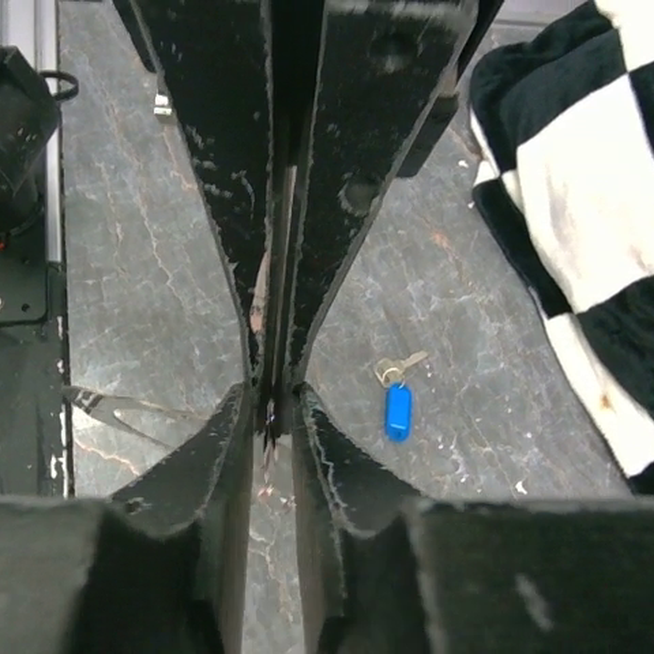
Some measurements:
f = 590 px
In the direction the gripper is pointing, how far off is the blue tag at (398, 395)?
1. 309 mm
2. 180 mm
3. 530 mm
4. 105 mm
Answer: 2. 180 mm
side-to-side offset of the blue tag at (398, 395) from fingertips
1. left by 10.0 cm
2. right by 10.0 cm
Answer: 2. right by 10.0 cm
